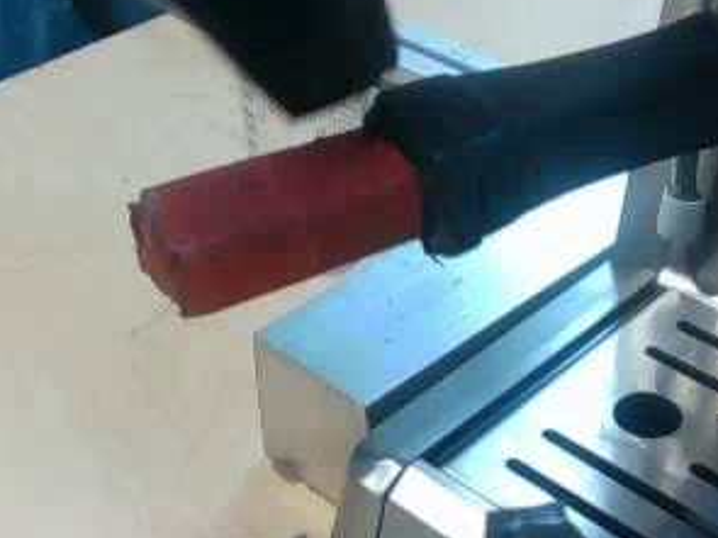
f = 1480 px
Q: Depth reading at the spot at pixel (402, 405) (inches)?
A: 17.3 inches
Q: Depth reading at the spot at pixel (675, 59) (inches)?
A: 11.5 inches
Q: Judge whether the spot at pixel (341, 205) lies more than 5.3 inches away from the camera.
A: Yes
Q: Distance of the spot at pixel (424, 213) relative to the spot at pixel (675, 59) (inches)?
A: 2.4 inches
Q: Is it the case that the spot at pixel (329, 62) is closer to the camera than the spot at pixel (15, 342)?
A: Yes
Q: From where this photo was taken, how far away is the spot at pixel (424, 213) (inches)?
A: 10.6 inches
Q: What's the camera's distance to the spot at pixel (118, 317) (inches)?
A: 21.8 inches
Q: From the spot at pixel (341, 205), how far is the spot at pixel (15, 342) (inches)?
A: 12.3 inches
